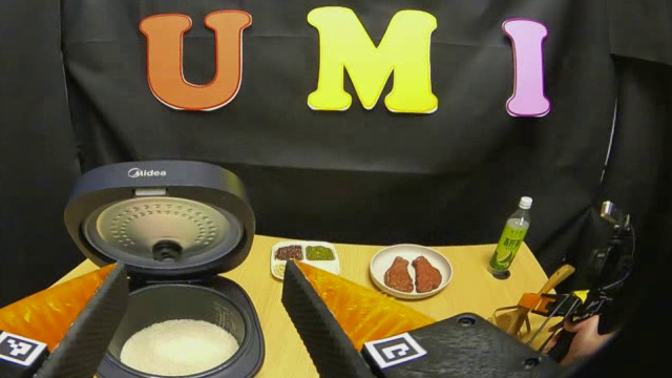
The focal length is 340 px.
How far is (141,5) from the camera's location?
26.43 inches

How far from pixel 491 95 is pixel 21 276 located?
4.858ft

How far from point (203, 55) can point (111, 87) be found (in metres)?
0.298

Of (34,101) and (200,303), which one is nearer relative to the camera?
(200,303)

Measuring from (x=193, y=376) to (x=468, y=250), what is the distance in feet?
2.390

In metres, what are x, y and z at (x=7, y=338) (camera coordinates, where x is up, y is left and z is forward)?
(-0.055, 0.078, 0.050)

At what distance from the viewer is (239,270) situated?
2.211ft

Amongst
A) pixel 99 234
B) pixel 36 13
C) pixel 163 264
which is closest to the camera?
pixel 99 234

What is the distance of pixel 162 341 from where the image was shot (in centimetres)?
41.1

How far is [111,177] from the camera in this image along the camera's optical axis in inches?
10.07

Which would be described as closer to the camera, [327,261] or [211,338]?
[211,338]

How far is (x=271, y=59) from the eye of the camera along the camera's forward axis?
0.769 metres

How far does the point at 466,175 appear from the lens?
86.9 cm

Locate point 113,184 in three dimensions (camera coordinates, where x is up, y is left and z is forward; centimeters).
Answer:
(-0.2, 19.6, 25.4)

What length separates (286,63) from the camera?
776 mm

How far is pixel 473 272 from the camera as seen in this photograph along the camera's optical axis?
28.42 inches

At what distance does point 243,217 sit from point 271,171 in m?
0.533

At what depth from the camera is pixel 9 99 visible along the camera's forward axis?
1.759ft

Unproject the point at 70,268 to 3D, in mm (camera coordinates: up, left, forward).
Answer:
(-371, 862, 870)

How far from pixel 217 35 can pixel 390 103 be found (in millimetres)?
485

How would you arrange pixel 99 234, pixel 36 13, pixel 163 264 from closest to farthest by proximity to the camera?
pixel 99 234
pixel 163 264
pixel 36 13

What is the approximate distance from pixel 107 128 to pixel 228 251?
713mm

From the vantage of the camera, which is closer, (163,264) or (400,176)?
(163,264)
